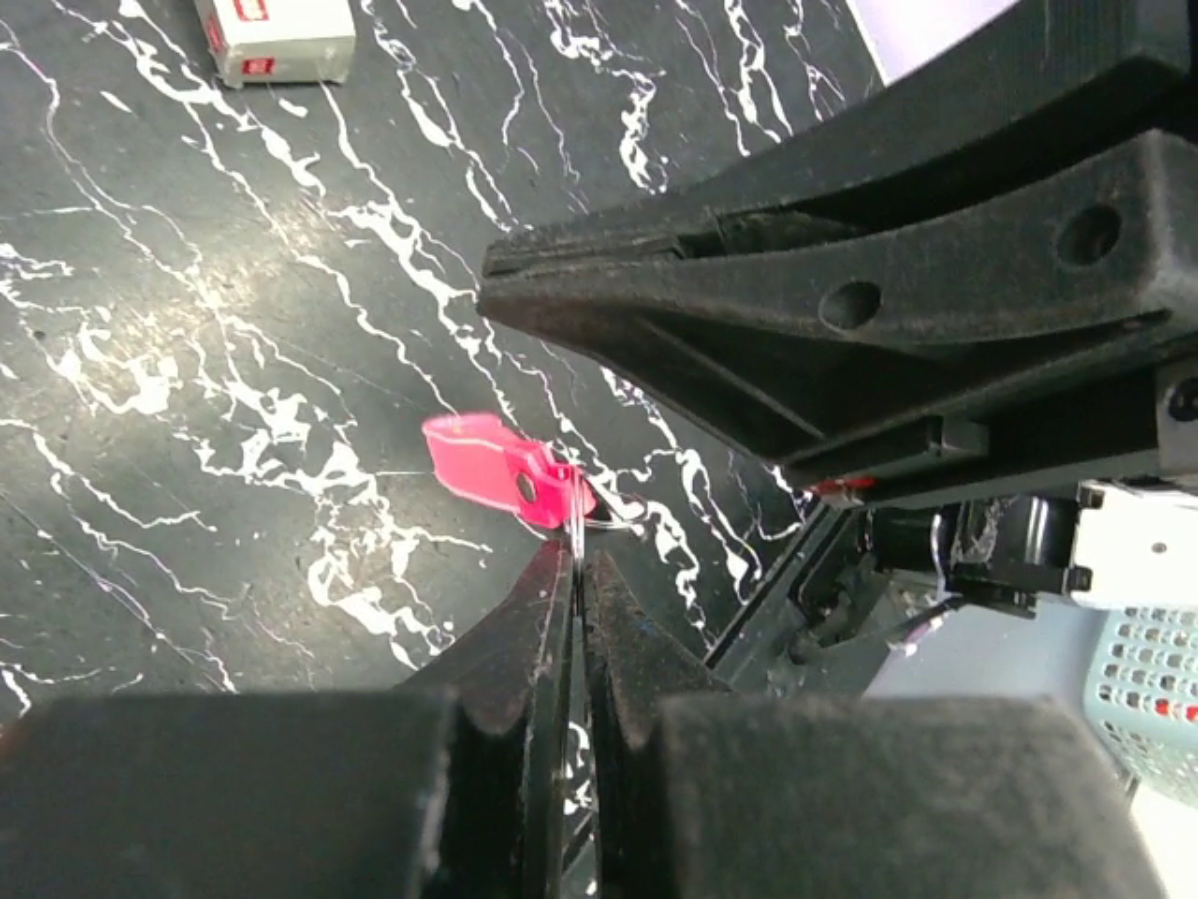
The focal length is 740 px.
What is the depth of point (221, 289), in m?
0.31
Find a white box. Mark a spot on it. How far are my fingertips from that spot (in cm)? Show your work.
Where the fingertips would meet: at (576, 547), depth ≈ 14.9 cm
White box: at (264, 42), depth ≈ 29.0 cm
Ahead = object depth - fingertip depth = 29.0 - 14.9 = 14.1 cm
Right of the fingertips ≈ -12.6 cm
Down from the fingertips ≈ -18.3 cm
Distance = √(ahead² + right² + down²) = √(14.1² + (-12.6)² + (-18.3)²) = 26.3 cm
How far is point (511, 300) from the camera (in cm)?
15.0
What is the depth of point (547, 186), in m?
0.40
